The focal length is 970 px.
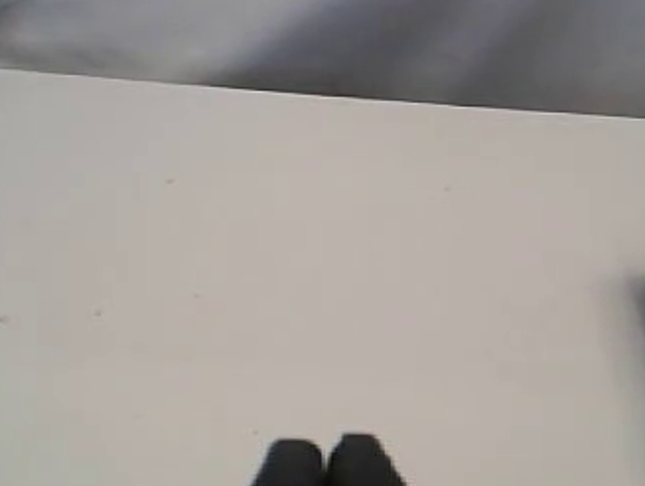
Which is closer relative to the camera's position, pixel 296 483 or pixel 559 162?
pixel 296 483

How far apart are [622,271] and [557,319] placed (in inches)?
2.51

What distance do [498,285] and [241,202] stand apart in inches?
6.11

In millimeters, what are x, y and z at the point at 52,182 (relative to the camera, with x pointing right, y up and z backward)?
(-156, 35, -564)

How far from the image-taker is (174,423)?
1.284 feet

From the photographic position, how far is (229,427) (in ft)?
1.282

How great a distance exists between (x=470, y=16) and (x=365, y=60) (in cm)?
9.6

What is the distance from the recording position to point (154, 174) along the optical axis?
1.896ft

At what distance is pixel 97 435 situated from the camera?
383 millimetres

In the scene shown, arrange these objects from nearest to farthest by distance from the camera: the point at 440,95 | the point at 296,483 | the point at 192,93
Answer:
the point at 296,483, the point at 192,93, the point at 440,95

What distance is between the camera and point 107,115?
2.123 ft

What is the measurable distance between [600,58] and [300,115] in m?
0.333

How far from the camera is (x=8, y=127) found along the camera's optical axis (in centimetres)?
62.3

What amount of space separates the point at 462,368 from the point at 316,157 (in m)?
0.219

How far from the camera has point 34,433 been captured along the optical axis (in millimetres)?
383

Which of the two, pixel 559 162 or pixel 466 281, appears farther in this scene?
pixel 559 162

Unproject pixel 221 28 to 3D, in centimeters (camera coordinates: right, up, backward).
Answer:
(-8.6, 18.3, -84.1)

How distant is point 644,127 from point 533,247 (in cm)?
20.4

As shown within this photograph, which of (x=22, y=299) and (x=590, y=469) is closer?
(x=590, y=469)

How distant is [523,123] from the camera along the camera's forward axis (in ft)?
2.215

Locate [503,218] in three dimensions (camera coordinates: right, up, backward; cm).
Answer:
(10.4, 1.4, -55.6)

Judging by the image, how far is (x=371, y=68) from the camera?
2.820 feet

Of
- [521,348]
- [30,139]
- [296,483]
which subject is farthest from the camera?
[30,139]
